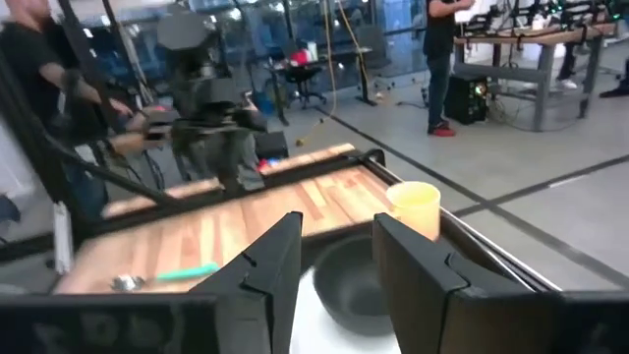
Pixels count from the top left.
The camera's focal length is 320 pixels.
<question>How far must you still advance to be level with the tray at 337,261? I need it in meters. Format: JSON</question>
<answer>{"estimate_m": 0.292}</answer>
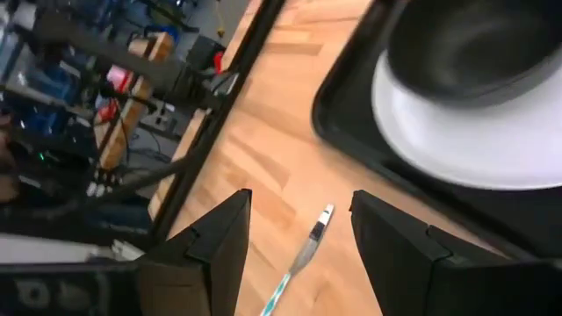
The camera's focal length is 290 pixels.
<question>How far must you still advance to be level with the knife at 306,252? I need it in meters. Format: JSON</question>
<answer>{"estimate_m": 0.212}</answer>
